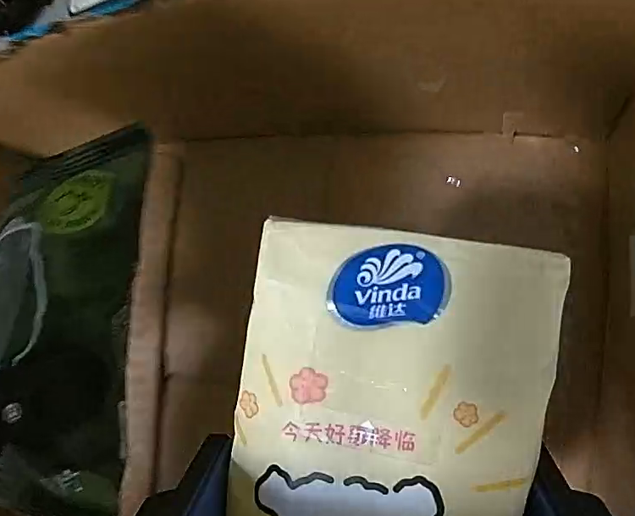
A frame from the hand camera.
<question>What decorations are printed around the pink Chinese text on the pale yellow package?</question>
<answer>Small pink and orange flowers and slanted yellow stripes are printed around it.</answer>
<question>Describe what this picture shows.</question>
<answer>A pale yellow Vinda pack with a blue logo sits between dark gripper fingers over a brown cardboard box, with a dark green package on the left.</answer>
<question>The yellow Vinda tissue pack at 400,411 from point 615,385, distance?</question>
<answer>0.104 m.</answer>
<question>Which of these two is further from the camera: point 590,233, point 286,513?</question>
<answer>Point 590,233.</answer>
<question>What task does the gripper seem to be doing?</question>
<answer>It seems to be picking up or placing a tissue pack in a cardboard box.</answer>
